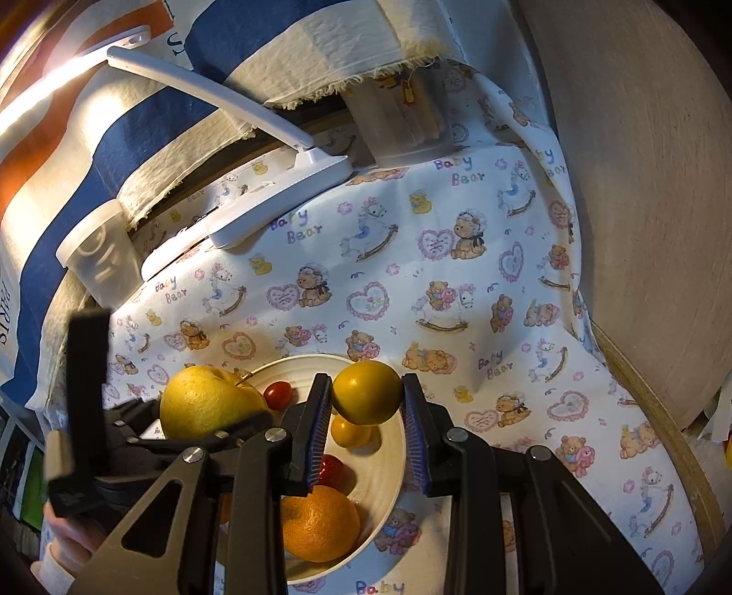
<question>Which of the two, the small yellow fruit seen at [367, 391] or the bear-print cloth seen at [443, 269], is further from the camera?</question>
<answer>The bear-print cloth.</answer>
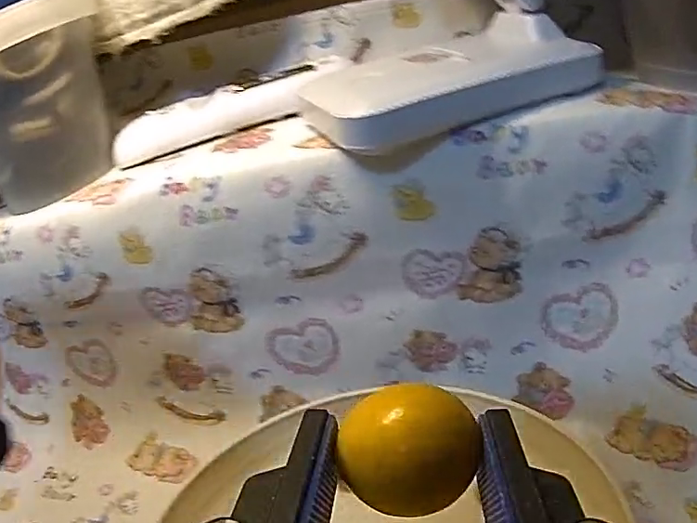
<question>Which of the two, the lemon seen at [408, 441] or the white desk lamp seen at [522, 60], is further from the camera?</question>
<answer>The white desk lamp.</answer>
